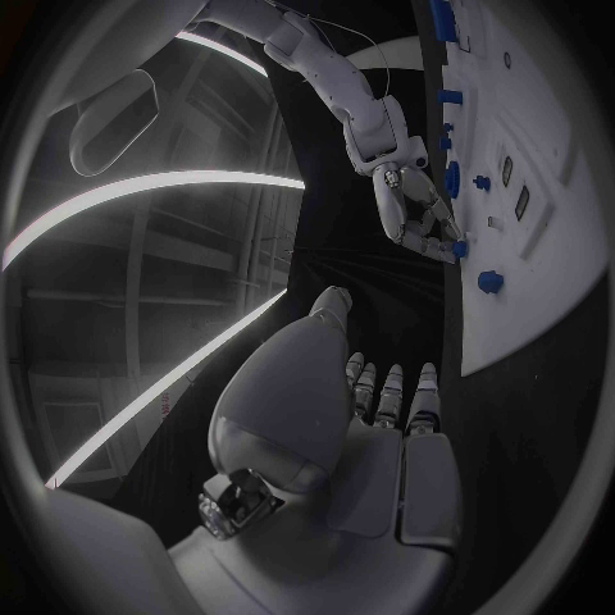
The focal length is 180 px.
distance from camera to the surface at [370, 270]? (in feet) Round it.
4 feet
What is the distance between the camera and the surface at [241, 147]? (in feet) Round it.
7 feet
dist the surface at [215, 262] to the surface at [370, 270]? (in feet) Round it.
6 feet
Depth reading at the surface at [162, 370]? (in feet) Round it.
6 feet
If I'm looking through this camera, how far away is the surface at [215, 262]? (in feet) Round it.
7 feet
